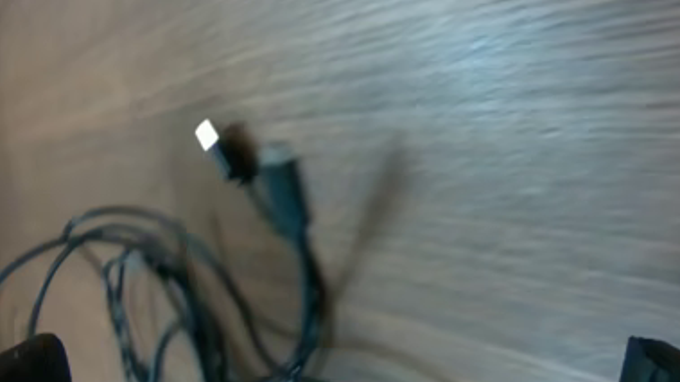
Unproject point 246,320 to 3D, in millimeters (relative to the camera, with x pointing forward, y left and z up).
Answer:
(264, 41, -57)

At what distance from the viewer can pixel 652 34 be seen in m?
0.111

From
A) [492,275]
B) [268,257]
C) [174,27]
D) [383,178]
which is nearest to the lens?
[492,275]

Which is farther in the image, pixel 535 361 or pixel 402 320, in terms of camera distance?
pixel 402 320

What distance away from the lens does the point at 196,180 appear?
280 millimetres

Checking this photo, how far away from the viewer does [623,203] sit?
0.122 metres

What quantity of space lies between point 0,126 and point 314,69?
57.9 cm

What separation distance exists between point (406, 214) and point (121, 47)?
229 mm

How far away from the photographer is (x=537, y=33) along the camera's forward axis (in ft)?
0.425

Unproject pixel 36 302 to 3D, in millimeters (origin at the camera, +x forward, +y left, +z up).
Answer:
(626, 319, -117)

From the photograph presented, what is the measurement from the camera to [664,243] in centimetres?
11.7

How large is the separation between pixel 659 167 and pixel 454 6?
63 millimetres

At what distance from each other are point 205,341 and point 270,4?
0.176m

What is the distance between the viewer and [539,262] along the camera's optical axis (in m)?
0.141

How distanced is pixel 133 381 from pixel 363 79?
313mm

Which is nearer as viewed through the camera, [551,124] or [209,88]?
[551,124]

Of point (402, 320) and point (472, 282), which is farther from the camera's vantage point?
point (402, 320)

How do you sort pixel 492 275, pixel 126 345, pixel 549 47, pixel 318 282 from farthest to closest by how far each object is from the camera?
1. pixel 126 345
2. pixel 318 282
3. pixel 492 275
4. pixel 549 47

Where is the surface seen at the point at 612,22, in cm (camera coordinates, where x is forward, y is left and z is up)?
(11.6, -5.6, 3.5)

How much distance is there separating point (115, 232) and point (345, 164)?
0.249 meters

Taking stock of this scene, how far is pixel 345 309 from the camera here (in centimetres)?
20.5

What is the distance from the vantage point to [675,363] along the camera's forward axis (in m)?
0.084

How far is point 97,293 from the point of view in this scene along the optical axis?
0.442 m
